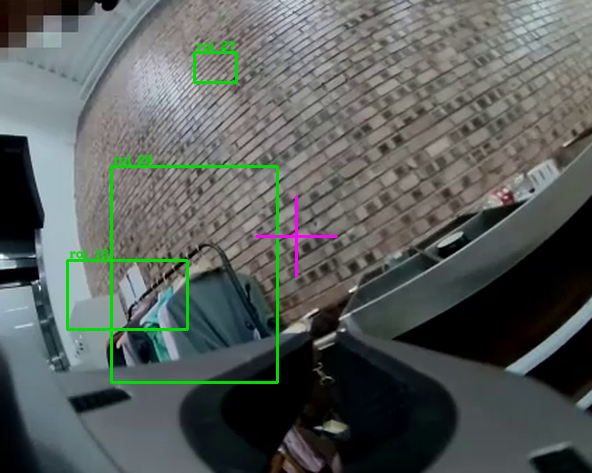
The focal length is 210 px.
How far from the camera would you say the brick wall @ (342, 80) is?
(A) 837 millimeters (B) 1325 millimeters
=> A
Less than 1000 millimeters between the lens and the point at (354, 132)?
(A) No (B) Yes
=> B
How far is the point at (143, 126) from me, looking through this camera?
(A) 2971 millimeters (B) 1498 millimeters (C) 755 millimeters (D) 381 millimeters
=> B
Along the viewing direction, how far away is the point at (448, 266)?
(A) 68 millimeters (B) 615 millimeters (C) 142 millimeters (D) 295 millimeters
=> D
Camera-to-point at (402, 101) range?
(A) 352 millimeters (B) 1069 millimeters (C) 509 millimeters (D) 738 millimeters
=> D
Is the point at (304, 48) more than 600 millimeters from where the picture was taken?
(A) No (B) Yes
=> B
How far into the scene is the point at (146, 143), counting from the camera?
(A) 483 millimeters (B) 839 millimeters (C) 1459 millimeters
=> C
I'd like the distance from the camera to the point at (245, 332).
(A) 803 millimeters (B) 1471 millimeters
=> A
